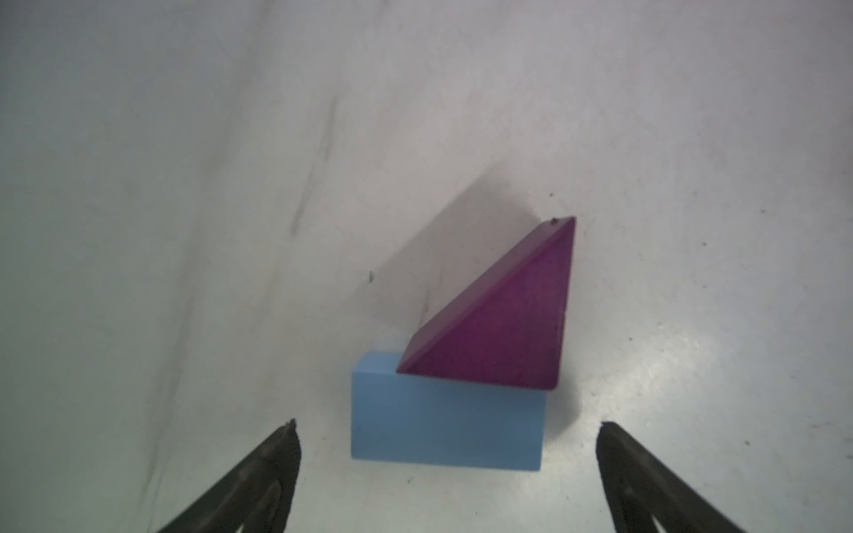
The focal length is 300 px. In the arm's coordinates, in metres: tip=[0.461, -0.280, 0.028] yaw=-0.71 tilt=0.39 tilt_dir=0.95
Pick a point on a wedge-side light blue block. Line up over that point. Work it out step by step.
Wedge-side light blue block: pixel (415, 433)
Spot straight below the gripper: (435, 434)
Gap right in the picture: about -0.006 m
Gap up in the picture: about 0.005 m
Picture right, in the arm's axes = (cos(yaw), sin(yaw)) = (cos(-0.71), sin(-0.71)) = (0.758, -0.652)
Picture up, in the arm's axes = (-sin(yaw), cos(yaw)) = (0.652, 0.758)
Move = gap right * picture right + gap up * picture up = -0.006 * (0.758, -0.652) + 0.005 * (0.652, 0.758) = (-0.001, 0.008) m
New position = tip + move = (0.461, -0.280) + (-0.001, 0.008) = (0.460, -0.272) m
Distance to move = sqrt((-0.001)^2 + 0.008^2) = 0.008 m
Lined up before the move (within 0.02 m)? 0.008 < 0.02, so yes
